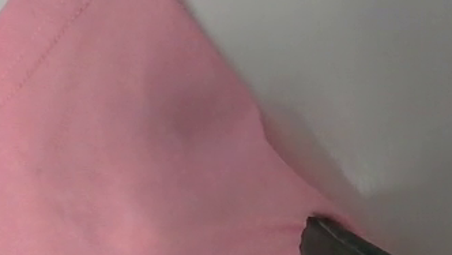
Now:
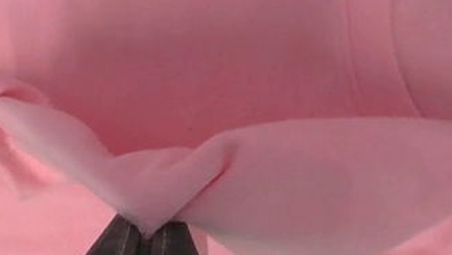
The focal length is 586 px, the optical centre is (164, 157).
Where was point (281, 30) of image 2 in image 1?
out of view
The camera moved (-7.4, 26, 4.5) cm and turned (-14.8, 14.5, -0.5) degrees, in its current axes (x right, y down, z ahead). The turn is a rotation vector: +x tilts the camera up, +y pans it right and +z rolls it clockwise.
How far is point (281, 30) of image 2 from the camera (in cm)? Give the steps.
Same point in image 1: out of view, so can't triangulate
Depth by eye ~ 21.8 cm
